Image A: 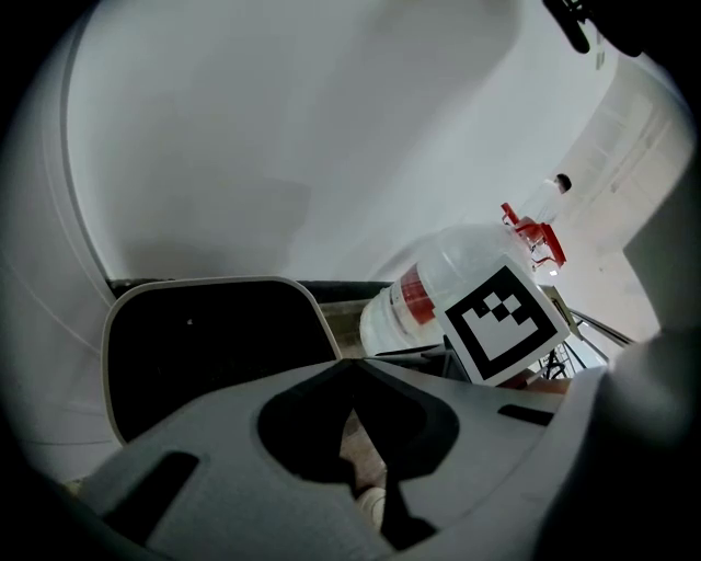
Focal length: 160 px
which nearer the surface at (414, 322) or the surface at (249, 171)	the surface at (249, 171)
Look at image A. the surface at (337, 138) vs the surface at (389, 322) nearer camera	the surface at (337, 138)
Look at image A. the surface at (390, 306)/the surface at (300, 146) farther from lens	the surface at (390, 306)
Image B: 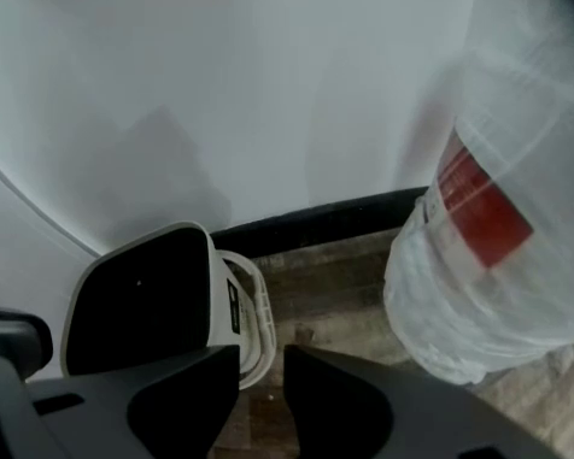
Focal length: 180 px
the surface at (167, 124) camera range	0.170 meters
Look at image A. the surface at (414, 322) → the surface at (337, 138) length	0.373 meters
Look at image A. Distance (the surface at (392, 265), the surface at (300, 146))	0.383 meters
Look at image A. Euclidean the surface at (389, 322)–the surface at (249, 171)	0.407 meters
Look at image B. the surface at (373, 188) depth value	0.291 meters
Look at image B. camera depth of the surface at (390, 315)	0.254 meters
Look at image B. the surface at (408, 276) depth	0.227 meters
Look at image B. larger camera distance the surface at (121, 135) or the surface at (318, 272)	the surface at (318, 272)
